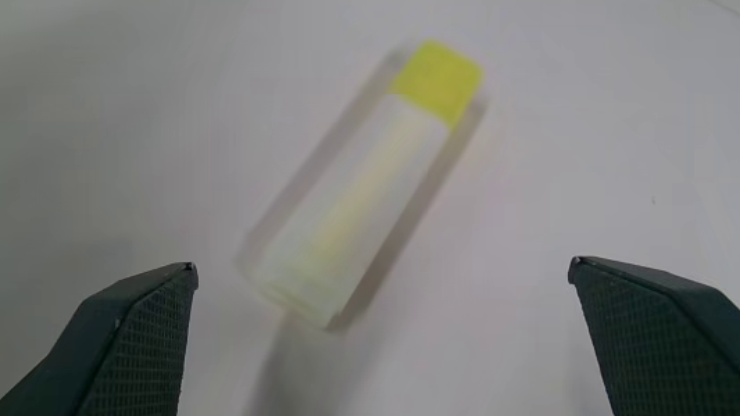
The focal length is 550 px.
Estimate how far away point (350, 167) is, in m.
0.16
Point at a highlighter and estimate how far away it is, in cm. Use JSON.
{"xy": [364, 190], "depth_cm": 15.3}
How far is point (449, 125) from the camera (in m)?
0.17
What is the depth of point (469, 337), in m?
0.15
